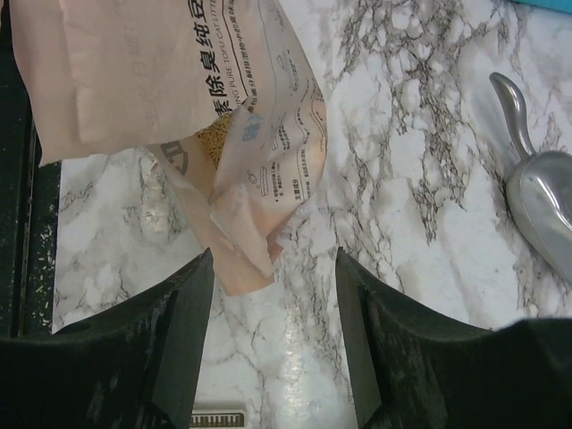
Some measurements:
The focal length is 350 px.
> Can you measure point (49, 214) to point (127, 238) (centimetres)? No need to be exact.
It's about 8 centimetres.
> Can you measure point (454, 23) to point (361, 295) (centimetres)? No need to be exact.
It's about 43 centimetres.
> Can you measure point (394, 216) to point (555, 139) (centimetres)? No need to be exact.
It's about 22 centimetres.
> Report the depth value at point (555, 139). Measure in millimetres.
About 404 millimetres.
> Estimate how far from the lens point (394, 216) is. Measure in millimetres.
374 millimetres.
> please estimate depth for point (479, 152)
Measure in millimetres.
About 392 millimetres from the camera.
